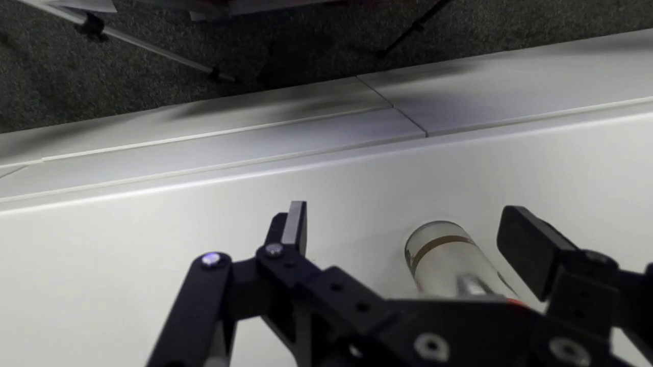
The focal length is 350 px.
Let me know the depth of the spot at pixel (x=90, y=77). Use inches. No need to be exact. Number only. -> 46
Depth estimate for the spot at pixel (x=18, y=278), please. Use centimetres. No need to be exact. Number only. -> 39
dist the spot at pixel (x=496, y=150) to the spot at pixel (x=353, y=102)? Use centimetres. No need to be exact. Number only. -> 34
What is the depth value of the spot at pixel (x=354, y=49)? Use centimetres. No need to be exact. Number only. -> 114
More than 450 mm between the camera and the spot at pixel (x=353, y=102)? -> yes
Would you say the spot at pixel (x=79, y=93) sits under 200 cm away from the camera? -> yes
